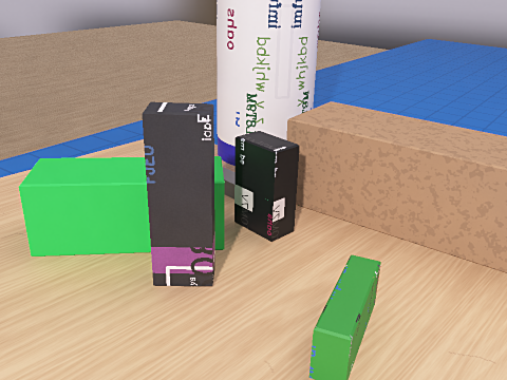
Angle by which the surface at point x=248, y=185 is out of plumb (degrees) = 0 degrees
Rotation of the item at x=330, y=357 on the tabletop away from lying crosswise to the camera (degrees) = 67 degrees
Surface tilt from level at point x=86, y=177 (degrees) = 0 degrees
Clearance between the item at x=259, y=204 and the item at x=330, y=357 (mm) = 56 millimetres
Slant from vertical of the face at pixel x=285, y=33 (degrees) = 0 degrees
